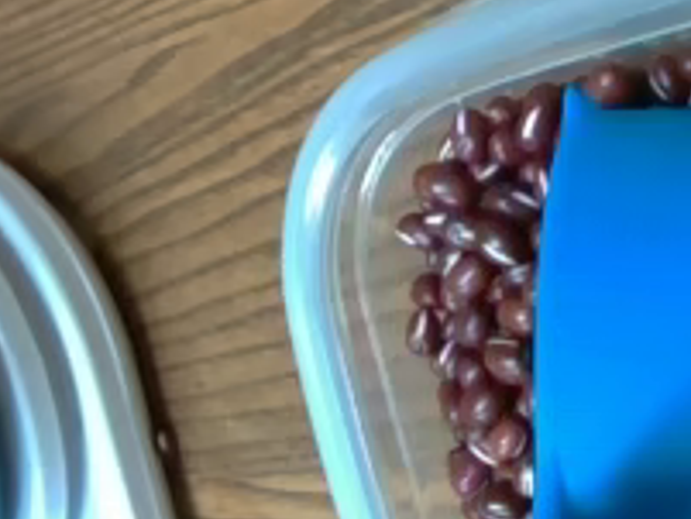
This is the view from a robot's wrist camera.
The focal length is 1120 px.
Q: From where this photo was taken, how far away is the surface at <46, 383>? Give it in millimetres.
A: The surface at <46, 383> sits about 324 millimetres away.
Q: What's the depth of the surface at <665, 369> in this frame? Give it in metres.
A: Its depth is about 0.114 metres.
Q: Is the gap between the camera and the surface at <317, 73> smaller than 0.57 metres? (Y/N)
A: Y.
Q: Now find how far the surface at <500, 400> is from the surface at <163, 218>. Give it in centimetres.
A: Straight line: 16.9 centimetres.
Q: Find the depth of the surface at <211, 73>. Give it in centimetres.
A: Its depth is about 29.3 centimetres.
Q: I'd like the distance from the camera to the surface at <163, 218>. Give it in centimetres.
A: Looks like 32.2 centimetres.
